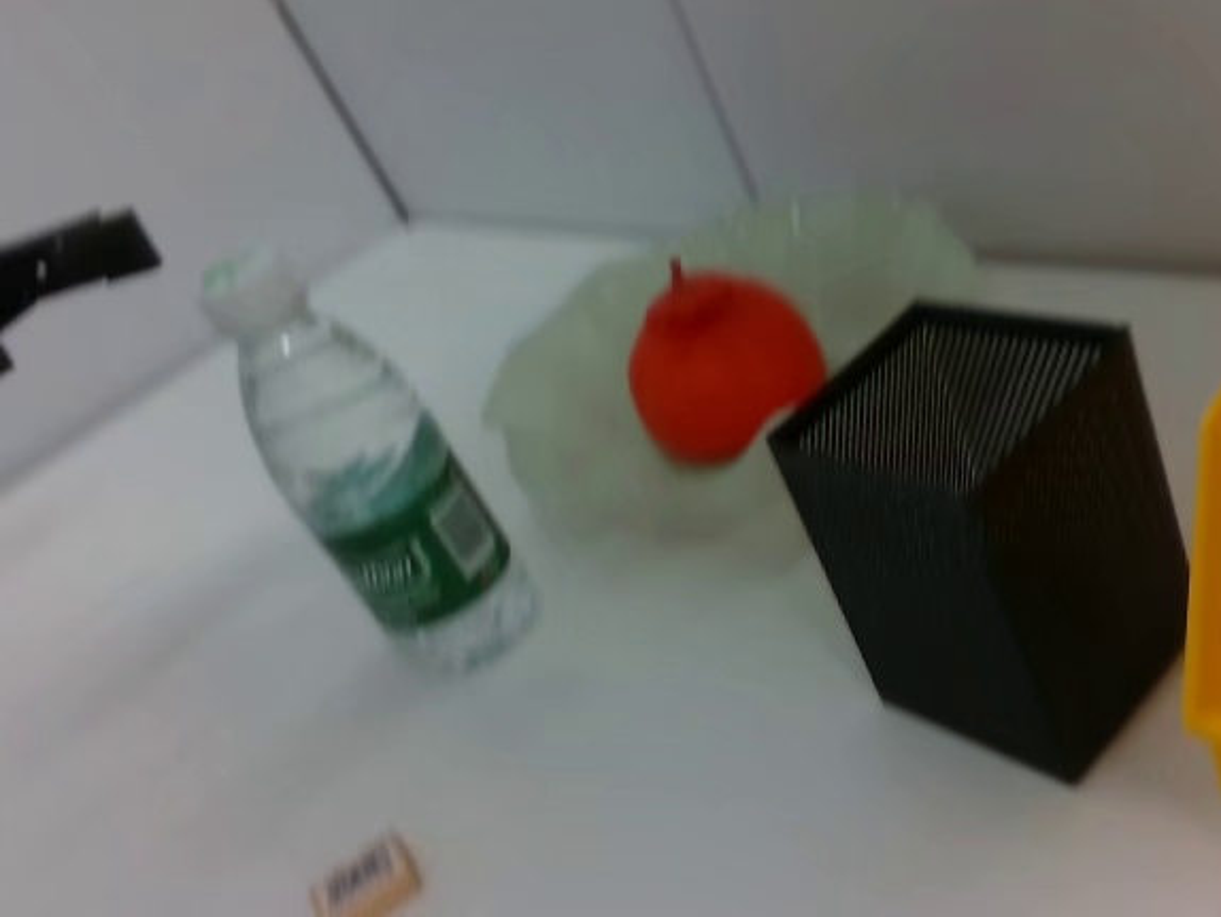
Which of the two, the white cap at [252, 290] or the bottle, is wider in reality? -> the bottle
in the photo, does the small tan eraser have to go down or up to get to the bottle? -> up
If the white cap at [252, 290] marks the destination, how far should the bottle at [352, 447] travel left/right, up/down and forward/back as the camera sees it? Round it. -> left by 0.03 m, up by 0.05 m and back by 0.03 m
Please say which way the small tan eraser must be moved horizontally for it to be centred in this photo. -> right
